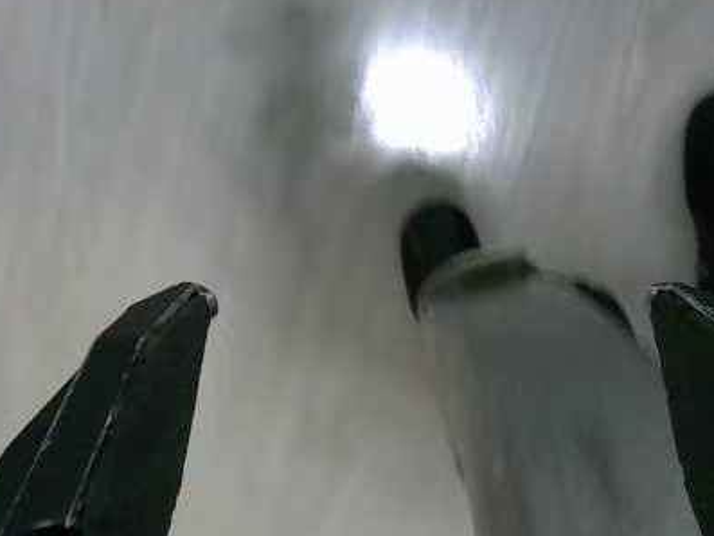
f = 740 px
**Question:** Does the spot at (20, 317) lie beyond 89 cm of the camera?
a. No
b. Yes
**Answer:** a.

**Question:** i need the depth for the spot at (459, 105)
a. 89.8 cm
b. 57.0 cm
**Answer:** b.

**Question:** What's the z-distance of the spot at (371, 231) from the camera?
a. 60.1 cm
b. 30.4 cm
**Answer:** a.

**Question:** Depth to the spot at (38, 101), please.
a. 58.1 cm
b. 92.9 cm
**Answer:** a.

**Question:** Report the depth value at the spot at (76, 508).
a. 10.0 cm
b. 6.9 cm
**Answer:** b.

